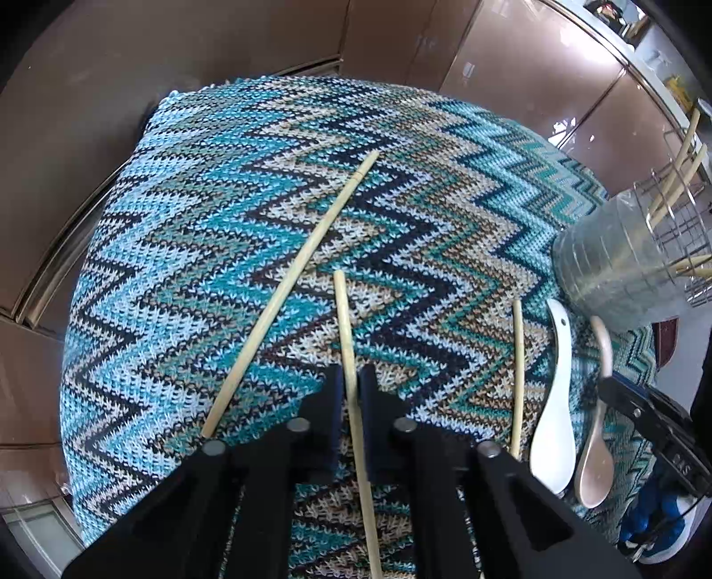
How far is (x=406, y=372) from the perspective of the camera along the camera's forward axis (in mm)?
130

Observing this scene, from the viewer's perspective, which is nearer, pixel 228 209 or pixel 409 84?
pixel 228 209

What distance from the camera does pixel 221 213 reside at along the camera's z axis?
0.140 metres

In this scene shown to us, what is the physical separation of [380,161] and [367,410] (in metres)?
0.157

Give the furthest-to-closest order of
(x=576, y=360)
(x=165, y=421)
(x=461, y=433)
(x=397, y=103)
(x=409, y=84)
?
1. (x=409, y=84)
2. (x=397, y=103)
3. (x=576, y=360)
4. (x=461, y=433)
5. (x=165, y=421)

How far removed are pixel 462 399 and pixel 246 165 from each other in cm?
19.0

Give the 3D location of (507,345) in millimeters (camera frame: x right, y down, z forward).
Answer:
(93, 27, 143)

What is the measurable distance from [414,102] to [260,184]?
0.166 m

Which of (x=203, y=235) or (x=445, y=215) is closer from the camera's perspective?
(x=203, y=235)

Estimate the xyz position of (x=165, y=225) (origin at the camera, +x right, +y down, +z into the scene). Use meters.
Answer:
(-0.112, -0.045, 0.132)

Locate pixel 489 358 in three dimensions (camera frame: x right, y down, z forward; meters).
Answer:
(0.078, 0.033, 0.139)

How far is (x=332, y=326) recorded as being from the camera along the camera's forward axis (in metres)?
0.131

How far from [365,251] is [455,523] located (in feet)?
0.424

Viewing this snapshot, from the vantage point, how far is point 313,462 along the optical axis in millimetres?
66

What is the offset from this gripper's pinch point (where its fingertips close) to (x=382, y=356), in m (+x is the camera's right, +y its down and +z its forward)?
(0.015, -0.008, 0.000)

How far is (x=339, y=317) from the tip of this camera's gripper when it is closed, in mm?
27

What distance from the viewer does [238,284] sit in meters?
0.130

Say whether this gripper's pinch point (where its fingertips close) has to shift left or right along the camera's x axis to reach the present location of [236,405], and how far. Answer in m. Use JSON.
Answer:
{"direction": "left", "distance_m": 0.054}

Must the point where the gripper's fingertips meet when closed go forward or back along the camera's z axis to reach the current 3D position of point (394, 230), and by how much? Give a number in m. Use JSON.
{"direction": "forward", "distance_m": 0.023}

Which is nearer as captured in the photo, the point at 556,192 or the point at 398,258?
the point at 398,258

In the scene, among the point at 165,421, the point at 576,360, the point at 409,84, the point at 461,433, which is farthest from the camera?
the point at 409,84

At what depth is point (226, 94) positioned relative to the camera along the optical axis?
17.4cm

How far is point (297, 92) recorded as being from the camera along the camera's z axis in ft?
0.602

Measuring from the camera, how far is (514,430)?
0.125 m

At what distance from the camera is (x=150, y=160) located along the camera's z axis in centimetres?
14.4

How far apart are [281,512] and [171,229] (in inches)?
6.07

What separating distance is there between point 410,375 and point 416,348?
0.014m
